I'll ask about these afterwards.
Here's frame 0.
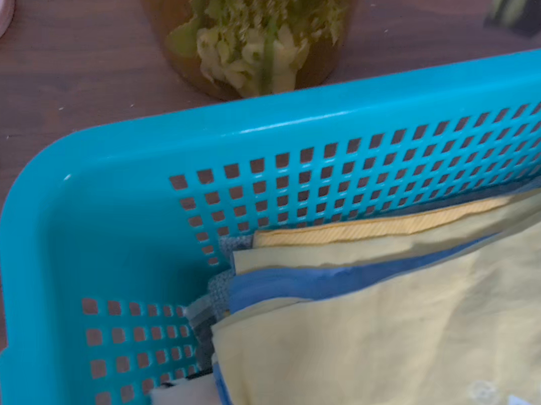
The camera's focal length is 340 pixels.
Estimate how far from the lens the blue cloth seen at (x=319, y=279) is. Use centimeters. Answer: 17.1 cm.
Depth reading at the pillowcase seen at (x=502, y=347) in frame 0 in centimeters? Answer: 14.6 cm.
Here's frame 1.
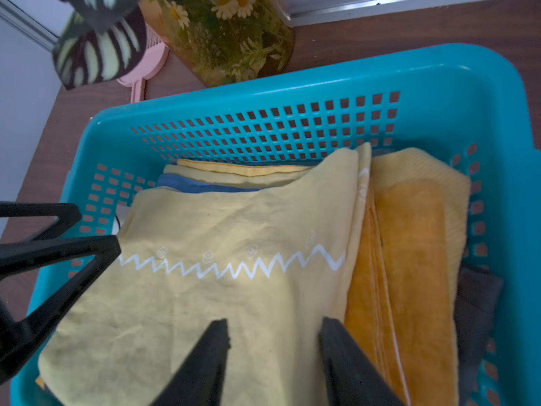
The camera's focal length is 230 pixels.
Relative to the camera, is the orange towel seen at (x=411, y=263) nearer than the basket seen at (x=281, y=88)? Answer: Yes.
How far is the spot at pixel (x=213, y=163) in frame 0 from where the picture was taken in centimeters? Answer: 13.5 cm.
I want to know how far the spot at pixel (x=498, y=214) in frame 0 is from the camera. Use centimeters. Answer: 18.1 cm.
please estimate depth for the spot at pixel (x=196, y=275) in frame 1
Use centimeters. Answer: 18.2 cm.
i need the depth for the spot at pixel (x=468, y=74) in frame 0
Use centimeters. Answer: 13.4 cm.
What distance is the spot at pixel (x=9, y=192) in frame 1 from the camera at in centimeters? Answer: 46.0 cm.
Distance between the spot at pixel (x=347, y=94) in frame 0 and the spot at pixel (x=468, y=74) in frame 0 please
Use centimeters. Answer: 5.1 cm.
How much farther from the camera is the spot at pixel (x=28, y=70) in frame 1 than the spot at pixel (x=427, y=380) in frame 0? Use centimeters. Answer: 31.6 cm.
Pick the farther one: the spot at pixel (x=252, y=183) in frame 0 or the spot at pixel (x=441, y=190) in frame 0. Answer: The spot at pixel (x=441, y=190) in frame 0.
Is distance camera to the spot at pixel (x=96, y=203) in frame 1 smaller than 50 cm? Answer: Yes.
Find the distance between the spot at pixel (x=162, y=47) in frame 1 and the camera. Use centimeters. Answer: 38.9 cm.
